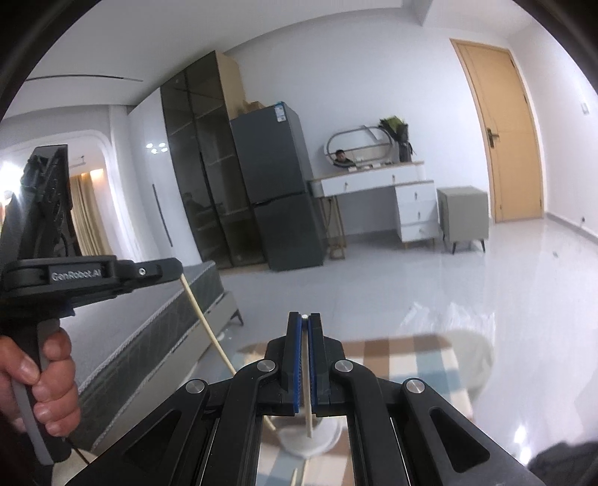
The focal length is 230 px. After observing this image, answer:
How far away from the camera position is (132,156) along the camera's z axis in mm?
2021

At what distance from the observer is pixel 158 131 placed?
6.052ft

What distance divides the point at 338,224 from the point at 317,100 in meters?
1.283

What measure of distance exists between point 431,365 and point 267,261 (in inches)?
70.46

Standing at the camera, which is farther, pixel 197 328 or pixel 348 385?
pixel 197 328

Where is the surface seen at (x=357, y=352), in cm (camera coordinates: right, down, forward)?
(12.7, 22.7, 52.1)

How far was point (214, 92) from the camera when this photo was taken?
159.9 centimetres

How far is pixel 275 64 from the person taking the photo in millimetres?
1749

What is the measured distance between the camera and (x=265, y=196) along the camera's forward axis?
5.911 ft

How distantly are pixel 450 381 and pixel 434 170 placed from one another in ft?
6.919

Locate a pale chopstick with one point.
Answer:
[308, 418]

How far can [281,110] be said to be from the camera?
4.951ft

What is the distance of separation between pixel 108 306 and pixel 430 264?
86.73 inches

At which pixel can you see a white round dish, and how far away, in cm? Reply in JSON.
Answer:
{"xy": [317, 445], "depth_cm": 27.9}

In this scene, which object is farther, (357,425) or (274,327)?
(274,327)

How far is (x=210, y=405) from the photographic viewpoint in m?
0.061

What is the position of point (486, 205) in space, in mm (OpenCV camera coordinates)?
(1345, -403, 1283)

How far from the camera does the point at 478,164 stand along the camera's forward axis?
170.7 centimetres

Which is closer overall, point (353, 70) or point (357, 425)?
point (357, 425)
